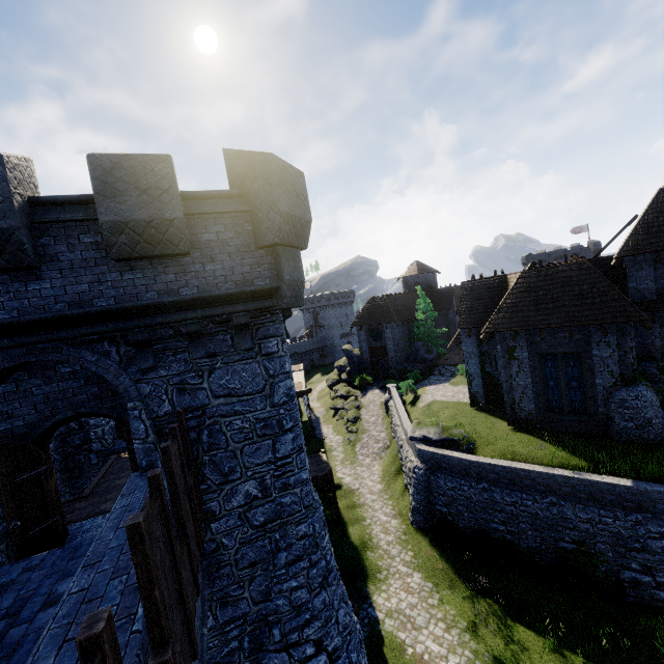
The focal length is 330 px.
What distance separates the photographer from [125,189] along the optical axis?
593cm

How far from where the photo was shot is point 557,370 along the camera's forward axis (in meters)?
18.0

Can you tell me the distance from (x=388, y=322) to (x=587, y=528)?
94.7 ft

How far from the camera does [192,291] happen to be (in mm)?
6785

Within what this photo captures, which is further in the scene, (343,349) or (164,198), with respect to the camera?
(343,349)

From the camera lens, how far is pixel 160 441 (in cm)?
703

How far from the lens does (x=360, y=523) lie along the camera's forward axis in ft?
67.5

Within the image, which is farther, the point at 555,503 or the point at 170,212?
the point at 555,503

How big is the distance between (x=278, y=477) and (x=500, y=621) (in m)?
12.9

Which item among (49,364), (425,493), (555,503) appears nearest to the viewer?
(49,364)

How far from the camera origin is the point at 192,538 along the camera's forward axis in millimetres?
5188

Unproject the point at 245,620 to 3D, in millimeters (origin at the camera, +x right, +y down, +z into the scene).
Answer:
(-1999, 6667, 7660)

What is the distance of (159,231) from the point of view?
20.4ft

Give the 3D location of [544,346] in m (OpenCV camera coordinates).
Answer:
(11.59, 0.77, 18.14)

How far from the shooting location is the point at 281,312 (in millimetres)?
8281

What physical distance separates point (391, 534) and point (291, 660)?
13.1 meters

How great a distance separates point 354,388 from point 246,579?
35.7 m

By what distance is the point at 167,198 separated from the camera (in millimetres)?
6168

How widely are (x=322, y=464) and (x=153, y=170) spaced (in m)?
20.4

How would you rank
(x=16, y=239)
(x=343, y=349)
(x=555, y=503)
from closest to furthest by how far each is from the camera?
(x=16, y=239)
(x=555, y=503)
(x=343, y=349)

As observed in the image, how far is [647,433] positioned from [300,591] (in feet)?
56.9

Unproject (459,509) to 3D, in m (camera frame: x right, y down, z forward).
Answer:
(6.59, 9.22, 17.20)

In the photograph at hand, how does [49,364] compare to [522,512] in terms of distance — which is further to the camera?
[522,512]
